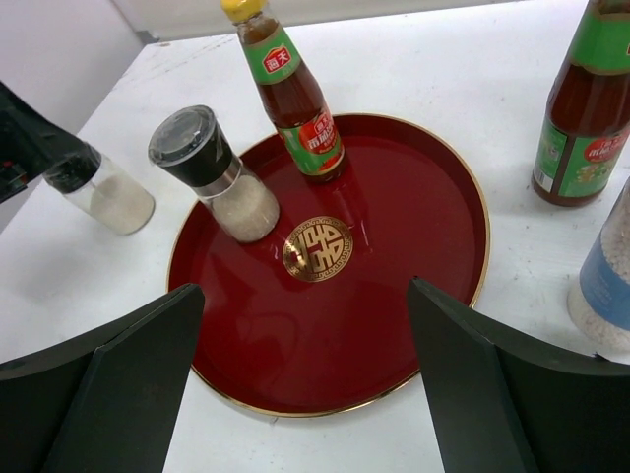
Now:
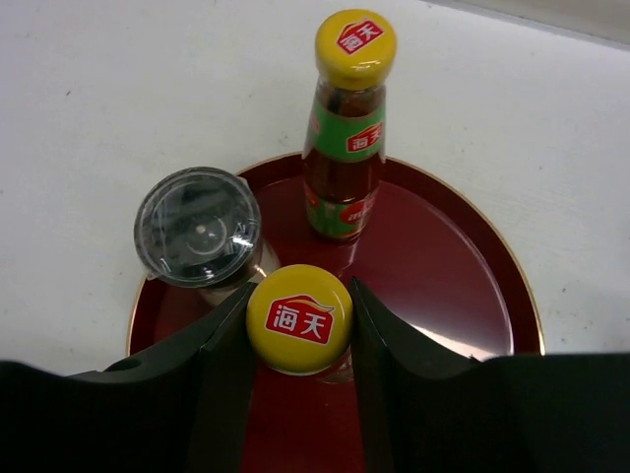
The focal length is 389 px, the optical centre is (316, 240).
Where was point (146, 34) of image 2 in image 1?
[208, 88]
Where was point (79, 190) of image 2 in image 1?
[159, 185]
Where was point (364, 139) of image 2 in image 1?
[274, 60]
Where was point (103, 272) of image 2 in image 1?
[166, 231]
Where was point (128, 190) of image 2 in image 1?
hidden
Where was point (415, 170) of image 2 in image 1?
[379, 118]
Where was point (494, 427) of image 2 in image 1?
on the gripper
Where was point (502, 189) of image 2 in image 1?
[466, 123]
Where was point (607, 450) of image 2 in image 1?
on the gripper
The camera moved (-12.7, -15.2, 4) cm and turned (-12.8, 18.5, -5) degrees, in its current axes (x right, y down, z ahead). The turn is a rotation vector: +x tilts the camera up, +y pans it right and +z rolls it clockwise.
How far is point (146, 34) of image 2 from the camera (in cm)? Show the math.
Match in image 1: (208, 88)
Lens distortion: small
With the camera's turn undone = (208, 88) rotated by (12.8, -18.5, 5) degrees = (48, -82)
Disparity in y = -82 - 34 = -116 px
Pixels from centre = -82 - 240 = -322 px
Depth = (focal length × move down - pixels from centre × move ahead) / disparity = (389 × (-15.2) - (-322) × 4) / (-116) = (-5912.8 - (-1288)) / (-116) = -4624.8 / (-116) = 39.9 cm
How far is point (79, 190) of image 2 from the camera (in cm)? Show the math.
Match in image 1: (159, 185)
Lens distortion: small
With the camera's turn undone = (159, 185) rotated by (12.8, -18.5, 5) degrees = (-24, 42)
Disparity in y = 42 - 190 = -148 px
Pixels from centre = 42 - 240 = -198 px
Depth = (focal length × move down - pixels from centre × move ahead) / disparity = (389 × (-15.2) - (-198) × 4) / (-148) = (-5912.8 - (-792)) / (-148) = -5120.8 / (-148) = 34.6 cm
